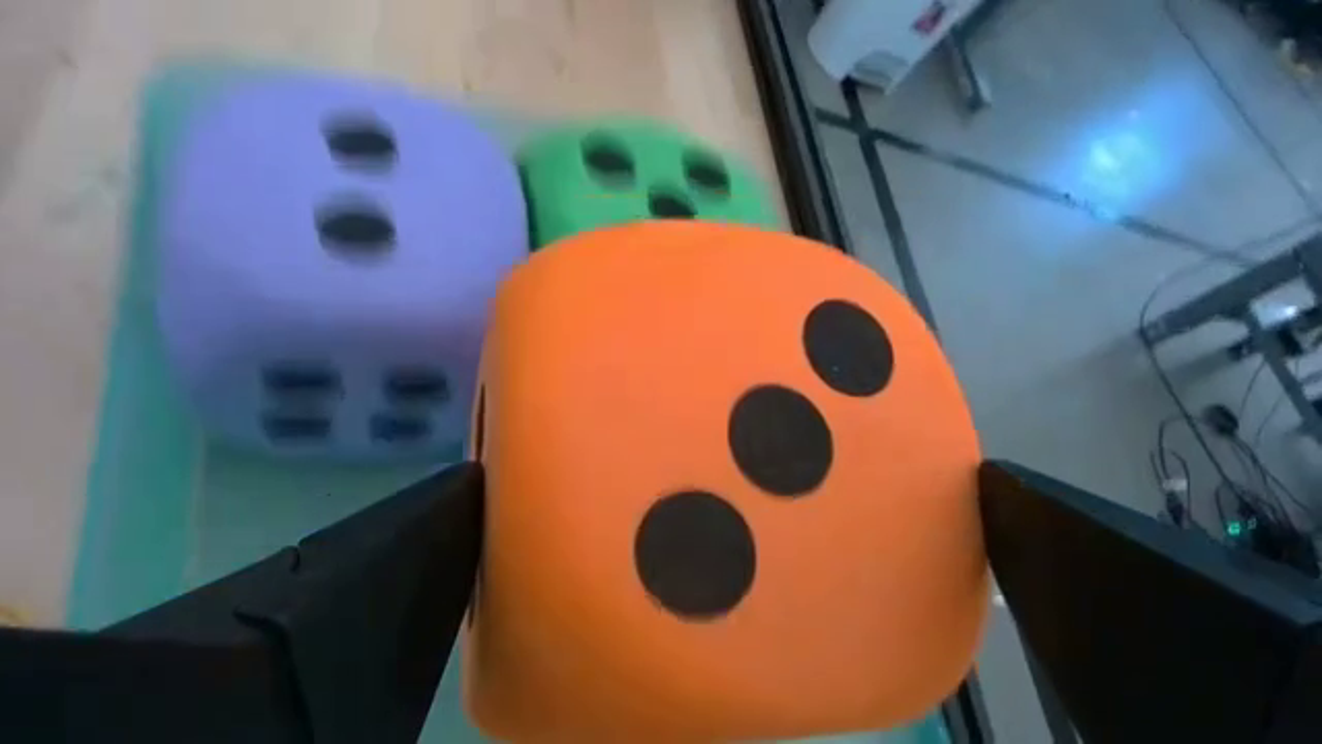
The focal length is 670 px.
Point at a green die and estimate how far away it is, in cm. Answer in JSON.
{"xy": [612, 172], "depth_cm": 19.3}
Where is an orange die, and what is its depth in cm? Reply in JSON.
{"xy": [732, 585], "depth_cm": 8.6}
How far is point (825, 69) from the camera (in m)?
2.134
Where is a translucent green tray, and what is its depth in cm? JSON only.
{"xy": [199, 507], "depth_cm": 18.4}
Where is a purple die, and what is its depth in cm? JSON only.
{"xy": [341, 246], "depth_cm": 14.8}
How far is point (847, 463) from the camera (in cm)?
9.8
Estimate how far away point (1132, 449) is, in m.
1.890
